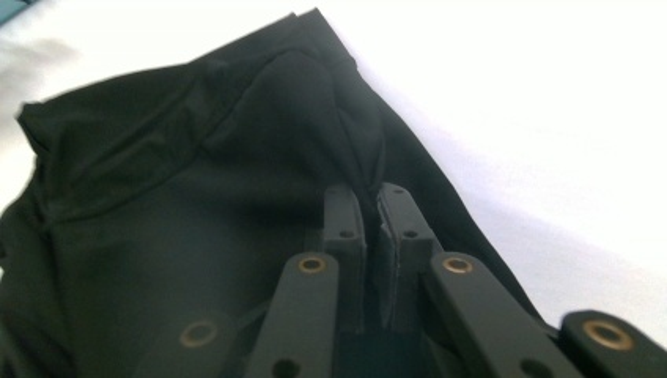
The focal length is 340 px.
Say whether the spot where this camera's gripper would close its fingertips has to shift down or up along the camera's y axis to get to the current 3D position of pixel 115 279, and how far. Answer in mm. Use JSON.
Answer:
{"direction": "down", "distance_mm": 34}

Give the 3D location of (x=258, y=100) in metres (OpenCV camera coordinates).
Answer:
(-0.039, -0.046, 0.179)

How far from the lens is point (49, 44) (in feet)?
0.974

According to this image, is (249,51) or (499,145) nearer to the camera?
(499,145)

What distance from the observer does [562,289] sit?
130 millimetres

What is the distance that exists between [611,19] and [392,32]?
0.406 feet

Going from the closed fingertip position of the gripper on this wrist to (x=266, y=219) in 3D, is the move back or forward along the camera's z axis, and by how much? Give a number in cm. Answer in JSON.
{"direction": "forward", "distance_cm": 4.4}

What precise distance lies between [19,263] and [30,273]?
0.034 ft

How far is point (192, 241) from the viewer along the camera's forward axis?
0.157 meters

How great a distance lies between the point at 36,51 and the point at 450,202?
364 mm

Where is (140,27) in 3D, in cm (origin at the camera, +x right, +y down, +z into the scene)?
(-16.1, -13.5, 28.4)

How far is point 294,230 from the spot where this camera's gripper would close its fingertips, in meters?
0.049

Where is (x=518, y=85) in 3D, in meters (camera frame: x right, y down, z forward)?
(0.100, -0.055, 0.183)

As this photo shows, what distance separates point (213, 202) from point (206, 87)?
0.075 metres

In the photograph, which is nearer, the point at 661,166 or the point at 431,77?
the point at 661,166

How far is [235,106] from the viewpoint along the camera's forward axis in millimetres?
186

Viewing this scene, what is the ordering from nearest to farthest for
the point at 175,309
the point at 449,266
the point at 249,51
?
the point at 449,266
the point at 175,309
the point at 249,51

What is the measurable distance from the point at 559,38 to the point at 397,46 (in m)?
0.091

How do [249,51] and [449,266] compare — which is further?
[249,51]

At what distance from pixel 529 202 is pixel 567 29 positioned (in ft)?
0.392

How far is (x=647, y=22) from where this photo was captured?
18.8cm

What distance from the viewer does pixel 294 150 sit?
0.544 ft

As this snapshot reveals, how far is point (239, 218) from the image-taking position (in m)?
0.160

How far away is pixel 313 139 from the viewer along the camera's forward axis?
16.3cm

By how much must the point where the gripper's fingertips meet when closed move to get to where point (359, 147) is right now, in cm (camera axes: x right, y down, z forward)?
(0.3, -2.5, 4.4)

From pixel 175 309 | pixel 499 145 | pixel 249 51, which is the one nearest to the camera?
pixel 175 309

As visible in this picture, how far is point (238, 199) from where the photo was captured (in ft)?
0.535
